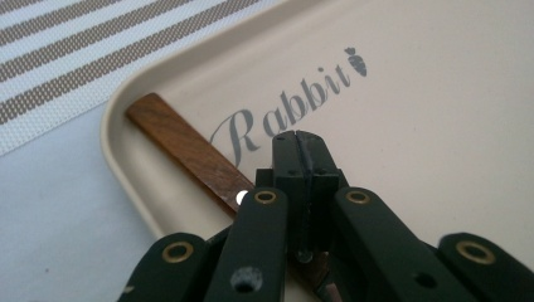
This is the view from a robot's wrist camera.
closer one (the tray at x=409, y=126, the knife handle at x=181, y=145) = knife handle
